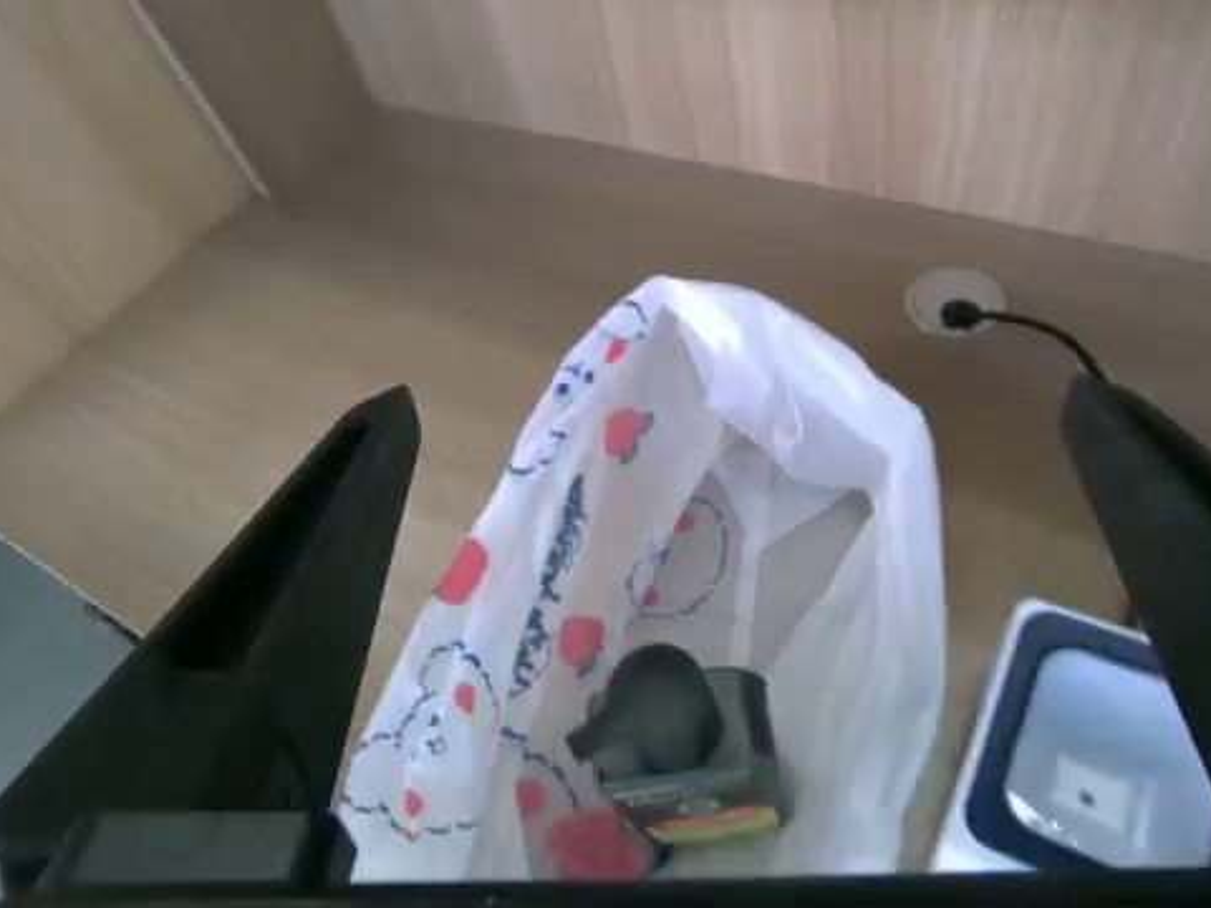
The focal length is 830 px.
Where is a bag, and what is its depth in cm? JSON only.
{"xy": [710, 520], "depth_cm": 42.6}
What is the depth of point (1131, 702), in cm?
28.4
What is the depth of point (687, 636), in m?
0.394
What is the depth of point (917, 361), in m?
0.472
